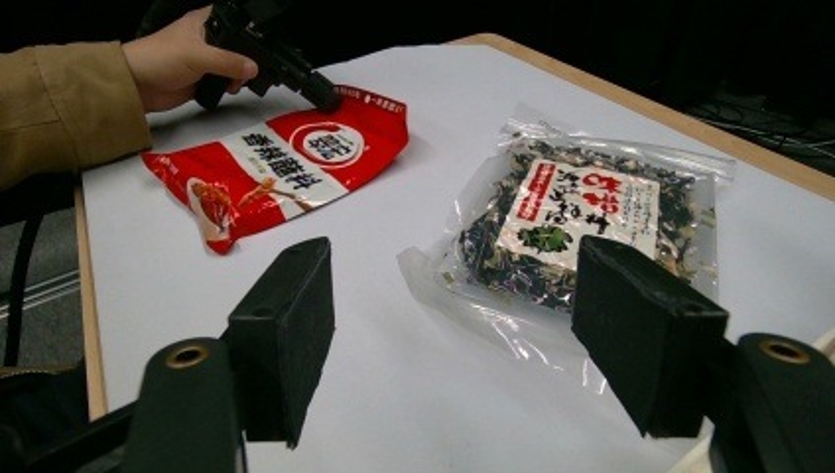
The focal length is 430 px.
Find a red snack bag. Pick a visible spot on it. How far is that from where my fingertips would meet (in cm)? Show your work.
Where the fingertips would meet: pixel (450, 261), depth ~ 11.2 cm
Red snack bag: pixel (258, 176), depth ~ 36.6 cm
Forward = object depth - fingertip depth = 36.6 - 11.2 = 25.4 cm
Right of the fingertips ~ -14.4 cm
Down from the fingertips ~ -5.8 cm
Total distance = sqrt(forward**2 + right**2 + down**2) = sqrt(25.4**2 + (-14.4)**2 + (-5.8)**2) = 29.8 cm
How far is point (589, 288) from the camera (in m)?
0.09
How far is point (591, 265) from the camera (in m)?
0.09
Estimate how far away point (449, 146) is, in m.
0.41
